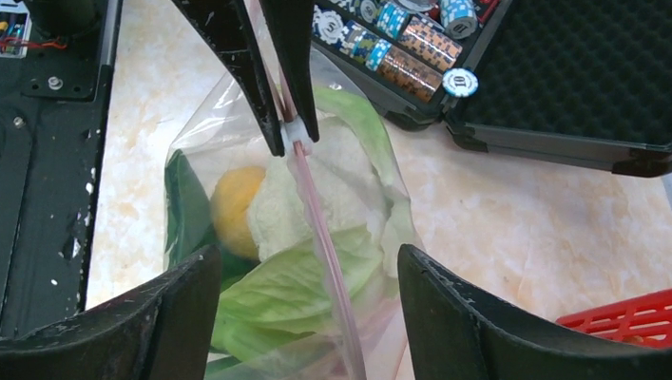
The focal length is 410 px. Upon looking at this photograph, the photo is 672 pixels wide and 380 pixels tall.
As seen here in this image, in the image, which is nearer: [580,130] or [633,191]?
[580,130]

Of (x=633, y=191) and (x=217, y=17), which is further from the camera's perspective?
(x=633, y=191)

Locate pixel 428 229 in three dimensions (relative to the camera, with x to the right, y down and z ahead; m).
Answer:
(0.104, 0.045, 0.471)

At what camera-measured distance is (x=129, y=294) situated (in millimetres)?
94

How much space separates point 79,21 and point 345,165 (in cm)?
40.7

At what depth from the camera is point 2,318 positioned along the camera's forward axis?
13.68 inches

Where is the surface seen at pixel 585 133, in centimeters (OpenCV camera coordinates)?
(24.1, -5.5, 40.5)

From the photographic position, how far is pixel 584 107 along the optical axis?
42.5 cm

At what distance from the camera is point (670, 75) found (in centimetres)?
40.5

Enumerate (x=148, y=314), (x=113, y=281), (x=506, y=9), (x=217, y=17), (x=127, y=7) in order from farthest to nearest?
(x=506, y=9), (x=127, y=7), (x=113, y=281), (x=217, y=17), (x=148, y=314)

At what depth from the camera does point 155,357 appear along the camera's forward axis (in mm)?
84

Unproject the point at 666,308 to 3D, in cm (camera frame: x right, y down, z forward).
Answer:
(26.5, 9.5, 33.4)

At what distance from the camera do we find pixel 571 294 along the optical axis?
1.586 ft

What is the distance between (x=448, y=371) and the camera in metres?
0.094

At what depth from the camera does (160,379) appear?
87mm

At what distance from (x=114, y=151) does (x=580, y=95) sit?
49.0cm

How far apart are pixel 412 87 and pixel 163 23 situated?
306mm

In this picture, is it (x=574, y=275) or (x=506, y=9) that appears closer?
(x=574, y=275)

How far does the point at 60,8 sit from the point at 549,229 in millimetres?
595

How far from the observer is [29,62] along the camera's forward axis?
0.424 metres

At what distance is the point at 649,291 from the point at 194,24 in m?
0.604

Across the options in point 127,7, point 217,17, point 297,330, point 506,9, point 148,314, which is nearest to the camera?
point 148,314

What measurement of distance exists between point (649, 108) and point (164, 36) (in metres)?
0.515
